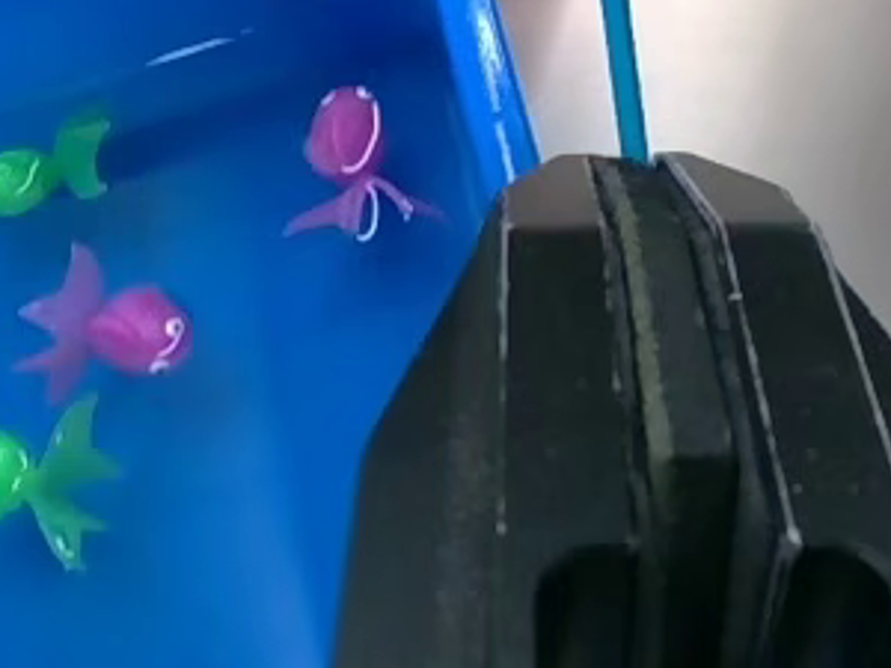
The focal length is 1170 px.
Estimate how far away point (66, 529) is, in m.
0.230
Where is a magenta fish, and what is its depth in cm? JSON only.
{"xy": [346, 141], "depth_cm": 25.6}
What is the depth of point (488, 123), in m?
0.199
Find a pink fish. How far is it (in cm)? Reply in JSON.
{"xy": [141, 331], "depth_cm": 24.4}
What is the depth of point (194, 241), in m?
0.260
